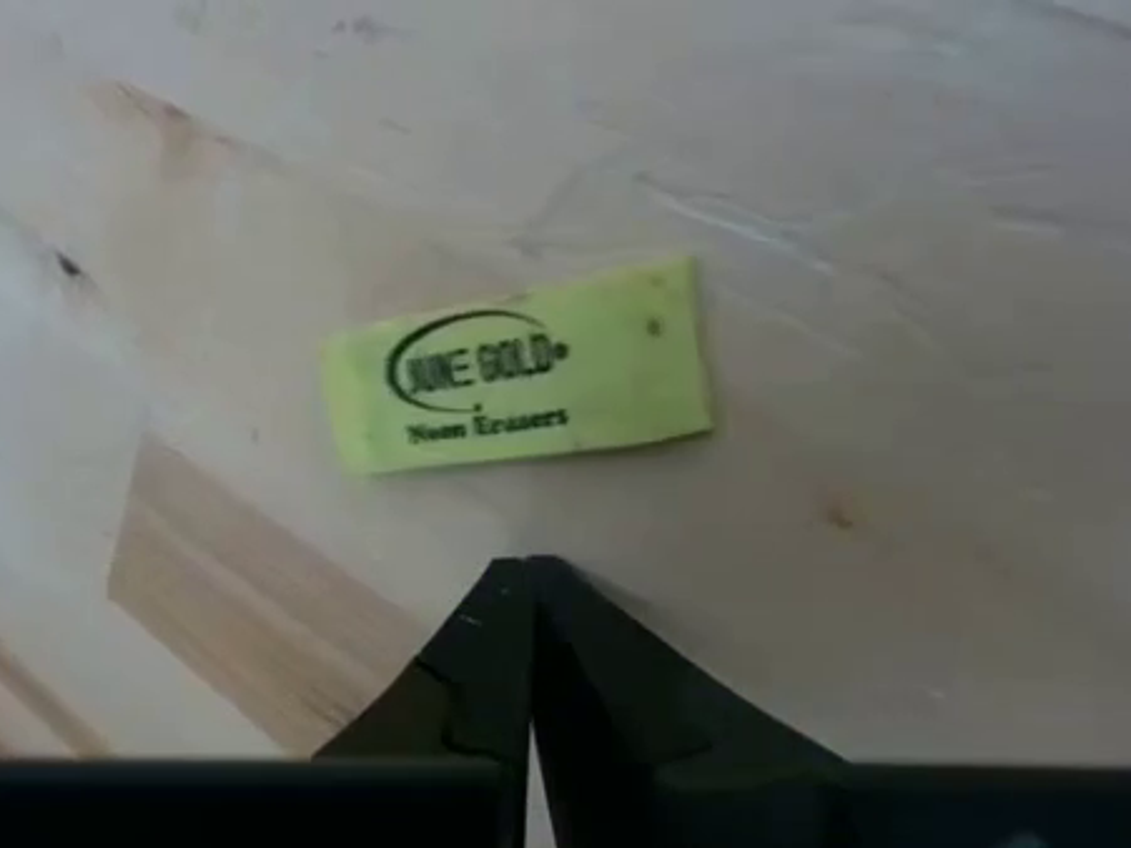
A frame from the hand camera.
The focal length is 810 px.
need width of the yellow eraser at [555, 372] 1.8 centimeters wide.
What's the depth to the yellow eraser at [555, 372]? It's 9.1 centimeters away.
